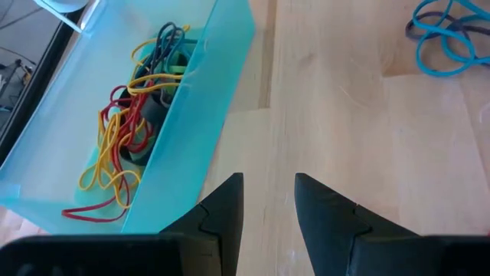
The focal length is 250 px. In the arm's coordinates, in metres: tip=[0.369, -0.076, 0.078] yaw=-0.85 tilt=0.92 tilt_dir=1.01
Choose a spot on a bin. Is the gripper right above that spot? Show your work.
Bin: at (194, 123)
Spot straight below the gripper: (299, 217)
Error right in the image ≈ -0.064 m
Error up in the image ≈ 0.066 m
Image right, in the arm's axes = (cos(yaw), sin(yaw)) = (cos(-0.85), sin(-0.85)) = (0.660, -0.751)
Image up, in the arm's axes = (-sin(yaw), cos(yaw)) = (0.751, 0.660)
Move = error right × image right + error up × image up = -0.064 × (0.660, -0.751) + 0.066 × (0.751, 0.660) = (0.007, 0.092) m
New position = tip + move = (0.369, -0.076) + (0.007, 0.092) = (0.376, 0.016) m
Distance to move = √(0.007² + 0.092²) = 0.092 m
Lined up (within 0.02 m)? 0.092 ≥ 0.02, so no
